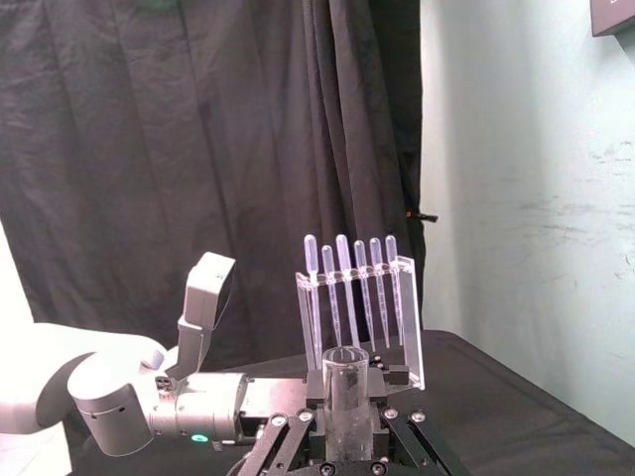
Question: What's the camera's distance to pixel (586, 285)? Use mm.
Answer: 754 mm.

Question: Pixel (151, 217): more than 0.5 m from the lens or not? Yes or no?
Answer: Yes.

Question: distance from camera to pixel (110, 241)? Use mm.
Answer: 1183 mm.

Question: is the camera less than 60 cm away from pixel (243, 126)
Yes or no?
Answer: No.

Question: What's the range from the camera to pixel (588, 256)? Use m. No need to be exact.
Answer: 0.74 m.

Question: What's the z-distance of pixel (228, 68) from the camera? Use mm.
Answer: 1119 mm.

